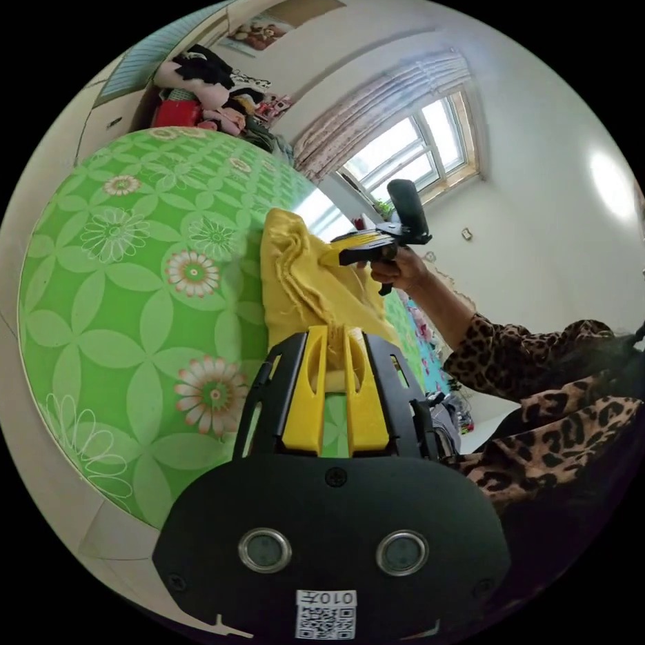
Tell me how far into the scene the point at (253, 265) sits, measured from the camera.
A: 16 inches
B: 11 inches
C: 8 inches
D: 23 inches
B
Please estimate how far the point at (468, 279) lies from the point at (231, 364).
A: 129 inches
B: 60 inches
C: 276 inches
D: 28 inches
A
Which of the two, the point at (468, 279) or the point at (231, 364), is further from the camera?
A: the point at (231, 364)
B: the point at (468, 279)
B
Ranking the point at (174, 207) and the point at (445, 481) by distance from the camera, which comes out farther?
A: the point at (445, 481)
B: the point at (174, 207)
B
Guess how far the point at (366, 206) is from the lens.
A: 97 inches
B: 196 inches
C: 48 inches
A
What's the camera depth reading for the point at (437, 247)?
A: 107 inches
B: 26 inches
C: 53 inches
A
